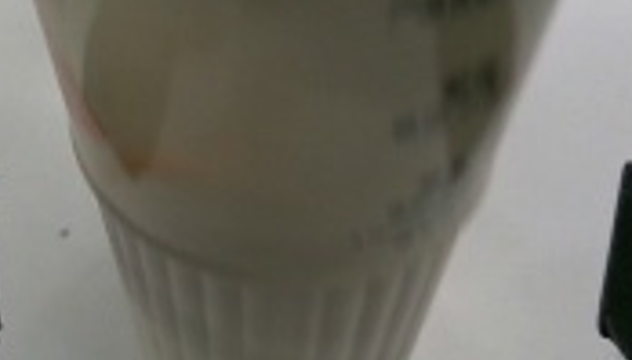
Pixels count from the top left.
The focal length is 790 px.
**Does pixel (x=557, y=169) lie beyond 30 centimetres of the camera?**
no

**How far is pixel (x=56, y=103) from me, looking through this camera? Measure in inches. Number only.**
9.5

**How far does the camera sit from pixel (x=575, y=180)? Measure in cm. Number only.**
23.8

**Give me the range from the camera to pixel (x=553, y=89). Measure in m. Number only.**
0.258

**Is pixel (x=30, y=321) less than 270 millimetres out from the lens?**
yes

